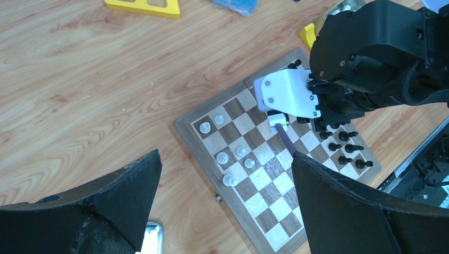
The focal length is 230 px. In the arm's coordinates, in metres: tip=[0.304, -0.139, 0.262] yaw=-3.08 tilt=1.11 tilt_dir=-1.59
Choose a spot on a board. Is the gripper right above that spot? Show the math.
Board: at (261, 200)
Where the gripper would land: (202, 169)
Gap right in the picture: about 0.099 m
Gap up in the picture: about -0.049 m
Picture right, in the arm's axes = (cos(yaw), sin(yaw)) = (cos(-3.08), sin(-3.08)) = (-0.998, -0.062)
Picture up, in the arm's axes = (-sin(yaw), cos(yaw)) = (0.062, -0.998)
Move = gap right * picture right + gap up * picture up = 0.099 * (-0.998, -0.062) + (-0.049) * (0.062, -0.998) = (-0.102, 0.043) m
Target = tip + move = (0.304, -0.139) + (-0.102, 0.043) = (0.202, -0.096) m
Distance to move = sqrt((-0.102)^2 + 0.043^2) = 0.111 m
Lined up (within 0.02 m)? 0.111 >= 0.02, so no
